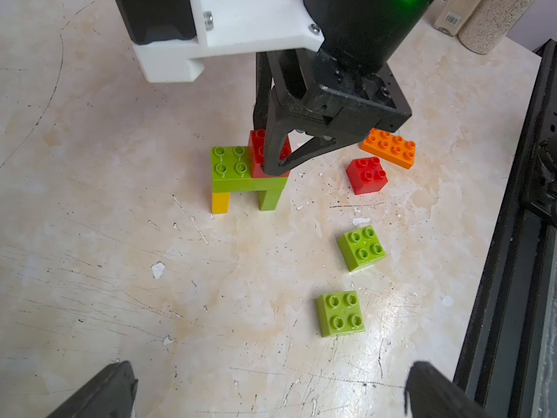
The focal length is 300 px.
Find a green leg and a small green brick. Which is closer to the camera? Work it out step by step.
Green leg: at (268, 196), depth ≈ 27.5 cm
Small green brick: at (339, 310), depth ≈ 24.8 cm
Compare the depths: 24.8 < 27.5
Closer: small green brick
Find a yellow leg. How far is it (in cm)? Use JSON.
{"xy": [221, 196], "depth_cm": 26.5}
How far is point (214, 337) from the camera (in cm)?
24.1
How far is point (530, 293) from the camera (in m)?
0.31
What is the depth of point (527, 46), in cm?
58.7
